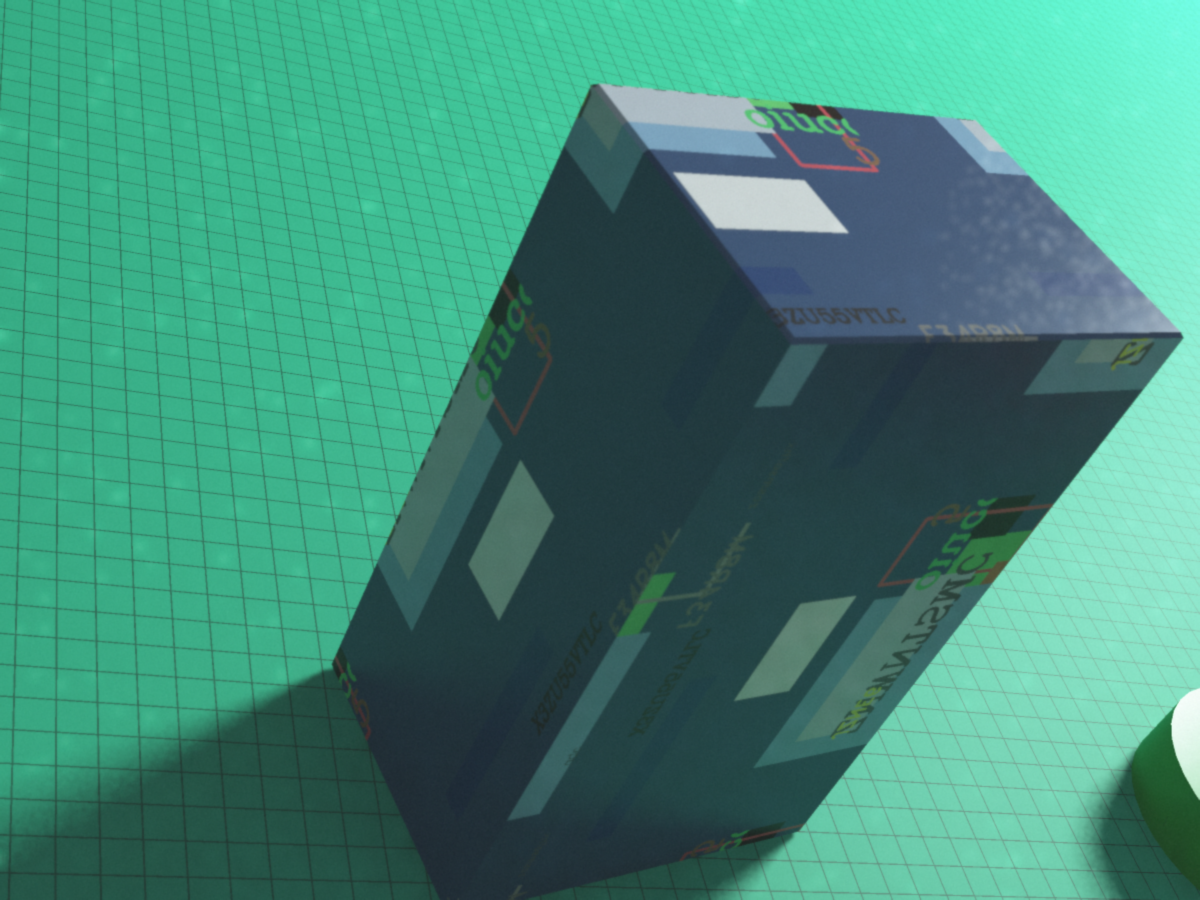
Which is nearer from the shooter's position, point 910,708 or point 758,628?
point 758,628

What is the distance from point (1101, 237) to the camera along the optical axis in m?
0.723

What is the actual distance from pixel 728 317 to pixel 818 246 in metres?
0.024

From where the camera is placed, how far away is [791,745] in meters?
0.352

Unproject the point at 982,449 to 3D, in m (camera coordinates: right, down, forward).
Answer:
(0.068, 0.000, 0.296)

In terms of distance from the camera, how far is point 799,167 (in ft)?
0.944

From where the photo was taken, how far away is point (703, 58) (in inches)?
27.45

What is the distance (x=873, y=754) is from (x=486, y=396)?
16.6cm

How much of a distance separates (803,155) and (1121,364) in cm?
6.8

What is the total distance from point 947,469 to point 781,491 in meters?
0.038

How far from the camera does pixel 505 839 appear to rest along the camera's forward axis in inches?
12.63

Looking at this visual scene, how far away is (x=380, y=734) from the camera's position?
0.355 metres

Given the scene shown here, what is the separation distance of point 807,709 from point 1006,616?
0.165m

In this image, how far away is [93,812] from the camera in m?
0.322

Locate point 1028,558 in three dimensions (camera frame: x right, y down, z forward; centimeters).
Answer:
(13.3, 3.4, 51.6)

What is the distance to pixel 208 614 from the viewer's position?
37.0 centimetres

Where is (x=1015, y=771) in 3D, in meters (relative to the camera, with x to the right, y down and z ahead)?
(0.110, 0.085, 0.439)

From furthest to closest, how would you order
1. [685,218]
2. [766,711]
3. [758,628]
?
[766,711], [758,628], [685,218]

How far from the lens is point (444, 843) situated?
1.099 ft

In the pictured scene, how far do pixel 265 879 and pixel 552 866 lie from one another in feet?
0.189

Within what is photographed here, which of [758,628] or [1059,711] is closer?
[758,628]

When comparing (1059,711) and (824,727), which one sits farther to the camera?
(1059,711)

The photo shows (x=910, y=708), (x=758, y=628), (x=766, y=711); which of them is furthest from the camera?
(x=910, y=708)
